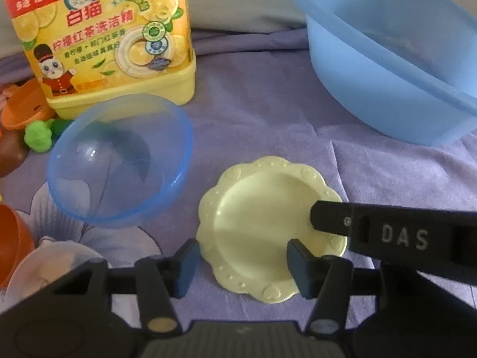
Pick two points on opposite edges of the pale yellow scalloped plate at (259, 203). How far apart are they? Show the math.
Actual span ≈ 9.5 cm
Opposite edges: (213, 272), (323, 179)
Span in the image = sqrt((323 - 213)^2 + (272 - 179)^2) = 144 px
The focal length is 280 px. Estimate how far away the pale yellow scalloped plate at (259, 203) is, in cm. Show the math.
Distance = focal length * actual span / span in the image = 280 * 9.5 / 144 = 18.5 cm
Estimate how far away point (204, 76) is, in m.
0.27
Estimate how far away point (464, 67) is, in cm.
23.9
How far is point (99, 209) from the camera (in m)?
0.19
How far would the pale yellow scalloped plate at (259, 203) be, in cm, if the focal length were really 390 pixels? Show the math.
Distance = focal length * actual span / span in the image = 390 * 9.5 / 144 = 25.7 cm
